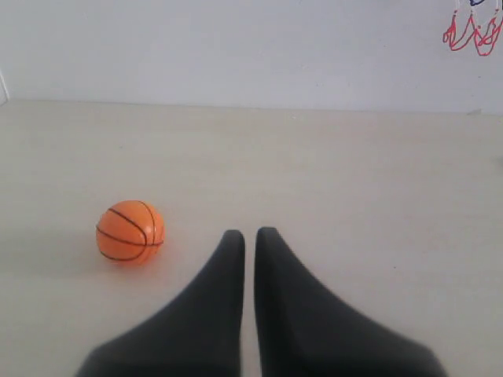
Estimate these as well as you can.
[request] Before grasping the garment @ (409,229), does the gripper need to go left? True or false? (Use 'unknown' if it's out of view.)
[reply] unknown
